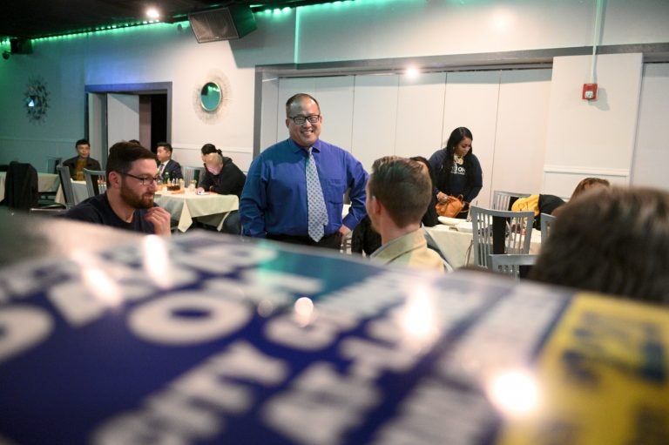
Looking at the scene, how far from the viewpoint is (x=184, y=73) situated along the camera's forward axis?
26.3ft

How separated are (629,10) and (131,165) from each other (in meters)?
4.87

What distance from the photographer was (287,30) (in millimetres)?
6910

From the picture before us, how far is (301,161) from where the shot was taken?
266 cm

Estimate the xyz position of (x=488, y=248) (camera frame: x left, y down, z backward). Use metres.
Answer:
(-1.04, 0.18, -3.46)

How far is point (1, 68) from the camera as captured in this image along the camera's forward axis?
418 inches

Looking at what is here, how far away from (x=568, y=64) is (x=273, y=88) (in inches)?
155

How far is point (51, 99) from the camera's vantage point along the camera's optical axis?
9.77 m

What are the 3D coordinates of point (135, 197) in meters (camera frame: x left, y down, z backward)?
(0.84, -0.11, -2.15)

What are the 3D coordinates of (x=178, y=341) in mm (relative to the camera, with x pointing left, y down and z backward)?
(118, 90, -386)

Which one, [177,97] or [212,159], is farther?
[177,97]

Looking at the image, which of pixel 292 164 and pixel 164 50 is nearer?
pixel 292 164

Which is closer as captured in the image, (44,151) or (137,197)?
(137,197)

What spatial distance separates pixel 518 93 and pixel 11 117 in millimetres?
10029

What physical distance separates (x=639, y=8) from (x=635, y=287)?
5.32 meters

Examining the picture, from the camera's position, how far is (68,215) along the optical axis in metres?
2.02

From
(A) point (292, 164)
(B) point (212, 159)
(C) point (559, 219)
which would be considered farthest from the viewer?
(B) point (212, 159)

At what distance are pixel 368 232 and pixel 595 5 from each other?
379 centimetres

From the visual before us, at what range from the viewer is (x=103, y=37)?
8953 mm

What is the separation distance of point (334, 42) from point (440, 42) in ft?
4.69

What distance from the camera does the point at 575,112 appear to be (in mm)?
5152

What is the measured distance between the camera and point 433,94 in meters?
6.18

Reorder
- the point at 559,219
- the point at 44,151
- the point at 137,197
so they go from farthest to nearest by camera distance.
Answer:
the point at 44,151
the point at 137,197
the point at 559,219
